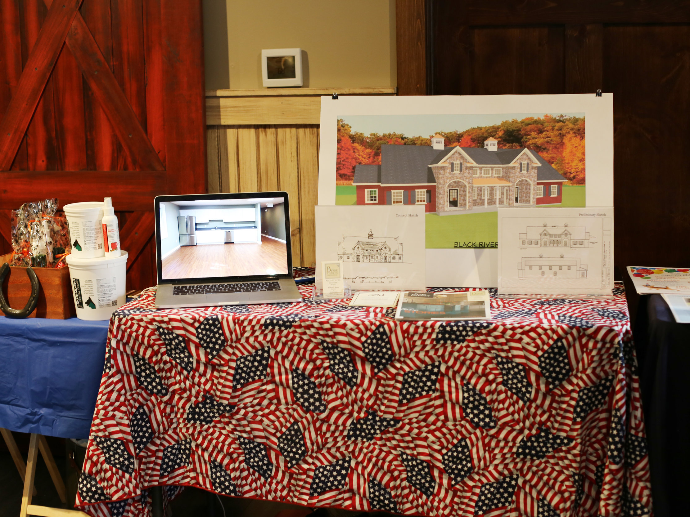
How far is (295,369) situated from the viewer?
156 cm

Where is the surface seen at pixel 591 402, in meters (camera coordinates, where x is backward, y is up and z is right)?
(-1.42, -0.36, 0.61)

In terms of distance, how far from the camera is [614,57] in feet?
6.68

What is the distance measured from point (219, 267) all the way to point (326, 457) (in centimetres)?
69

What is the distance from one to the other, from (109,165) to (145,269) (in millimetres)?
428

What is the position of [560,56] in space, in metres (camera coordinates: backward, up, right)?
(-2.05, 0.73, 0.78)

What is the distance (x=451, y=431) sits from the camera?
1494mm

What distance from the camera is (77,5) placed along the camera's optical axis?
216 cm

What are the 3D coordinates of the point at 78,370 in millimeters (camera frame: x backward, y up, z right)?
(-1762, -345, -819)

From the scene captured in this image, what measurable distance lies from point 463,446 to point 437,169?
0.86m

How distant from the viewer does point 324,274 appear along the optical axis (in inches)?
69.3

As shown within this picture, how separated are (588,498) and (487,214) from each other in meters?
0.86

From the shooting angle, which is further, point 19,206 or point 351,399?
point 19,206

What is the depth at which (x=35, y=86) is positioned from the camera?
87.6 inches

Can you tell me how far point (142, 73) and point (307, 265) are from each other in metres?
0.95

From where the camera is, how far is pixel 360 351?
151 centimetres

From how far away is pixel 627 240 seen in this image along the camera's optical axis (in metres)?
2.13

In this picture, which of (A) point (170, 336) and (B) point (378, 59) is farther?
(B) point (378, 59)

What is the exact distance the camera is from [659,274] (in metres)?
1.83

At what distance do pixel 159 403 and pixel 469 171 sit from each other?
3.87ft

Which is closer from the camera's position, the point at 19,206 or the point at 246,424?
the point at 246,424
